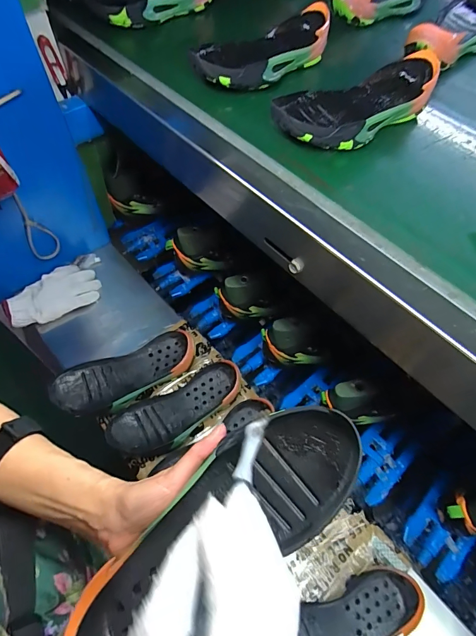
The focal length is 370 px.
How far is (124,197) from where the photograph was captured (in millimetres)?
875

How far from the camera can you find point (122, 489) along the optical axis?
30.5cm

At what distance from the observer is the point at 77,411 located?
61.4 centimetres

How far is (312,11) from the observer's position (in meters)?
0.559

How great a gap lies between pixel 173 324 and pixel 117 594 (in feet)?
1.705

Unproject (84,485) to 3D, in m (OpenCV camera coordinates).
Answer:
(-0.130, 0.142, 0.312)

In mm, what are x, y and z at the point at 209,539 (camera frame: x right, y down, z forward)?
(-16, 121, 200)

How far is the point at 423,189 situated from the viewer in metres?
0.417

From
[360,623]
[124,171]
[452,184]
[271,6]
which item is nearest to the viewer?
[452,184]

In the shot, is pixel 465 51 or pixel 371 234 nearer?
pixel 371 234

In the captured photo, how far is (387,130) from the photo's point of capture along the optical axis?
47.7 centimetres

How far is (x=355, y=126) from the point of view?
0.425 m

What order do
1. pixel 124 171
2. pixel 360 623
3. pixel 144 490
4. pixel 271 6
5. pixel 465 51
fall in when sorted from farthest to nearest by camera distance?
pixel 124 171, pixel 271 6, pixel 465 51, pixel 360 623, pixel 144 490

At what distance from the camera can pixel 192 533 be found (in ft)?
0.694

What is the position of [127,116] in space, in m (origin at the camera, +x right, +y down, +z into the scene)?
(-0.175, -0.319, 0.581)

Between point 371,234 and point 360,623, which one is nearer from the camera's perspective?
point 371,234

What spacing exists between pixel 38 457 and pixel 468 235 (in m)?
0.469

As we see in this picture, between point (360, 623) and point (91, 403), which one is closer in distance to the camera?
point (360, 623)

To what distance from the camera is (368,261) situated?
1.164 feet

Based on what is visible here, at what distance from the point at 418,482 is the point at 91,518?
0.723 m

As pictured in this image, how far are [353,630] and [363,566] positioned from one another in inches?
3.11

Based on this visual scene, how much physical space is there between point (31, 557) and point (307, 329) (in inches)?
19.38

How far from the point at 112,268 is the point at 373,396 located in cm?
61.5
